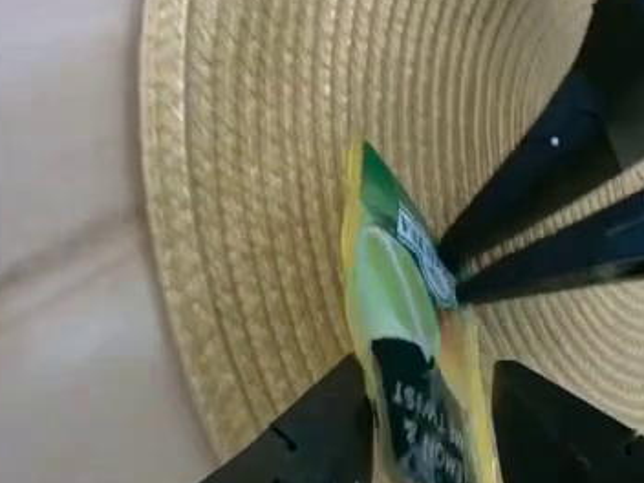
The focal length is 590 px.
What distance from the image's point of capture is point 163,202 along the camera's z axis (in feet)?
0.399

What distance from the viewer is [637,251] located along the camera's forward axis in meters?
0.121

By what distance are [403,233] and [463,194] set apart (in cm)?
4.4

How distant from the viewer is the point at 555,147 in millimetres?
137

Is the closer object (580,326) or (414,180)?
(414,180)

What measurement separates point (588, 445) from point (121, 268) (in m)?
0.087

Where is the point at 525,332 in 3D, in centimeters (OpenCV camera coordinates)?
(6.1, 2.7, 17.0)

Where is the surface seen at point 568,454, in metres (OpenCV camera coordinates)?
(0.030, 0.026, 0.069)

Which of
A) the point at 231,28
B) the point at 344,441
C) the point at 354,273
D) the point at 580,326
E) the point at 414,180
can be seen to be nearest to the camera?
the point at 344,441

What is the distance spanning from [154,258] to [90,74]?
0.036 m

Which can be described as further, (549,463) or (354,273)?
(354,273)

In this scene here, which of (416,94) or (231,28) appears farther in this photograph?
(416,94)

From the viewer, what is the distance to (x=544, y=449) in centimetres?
7.7

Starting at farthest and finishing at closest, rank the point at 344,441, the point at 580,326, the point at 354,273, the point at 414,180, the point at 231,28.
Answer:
the point at 580,326
the point at 414,180
the point at 231,28
the point at 354,273
the point at 344,441

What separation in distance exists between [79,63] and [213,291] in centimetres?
4.9

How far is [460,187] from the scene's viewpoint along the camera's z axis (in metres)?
0.164

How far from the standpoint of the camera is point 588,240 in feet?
0.425

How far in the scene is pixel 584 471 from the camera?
65 millimetres

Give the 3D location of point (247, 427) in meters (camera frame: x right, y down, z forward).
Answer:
(-0.015, 0.039, 0.125)

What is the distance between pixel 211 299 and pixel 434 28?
98 mm

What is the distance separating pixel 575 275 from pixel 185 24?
0.101 m

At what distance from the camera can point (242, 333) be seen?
126 mm

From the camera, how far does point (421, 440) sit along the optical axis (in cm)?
9.9
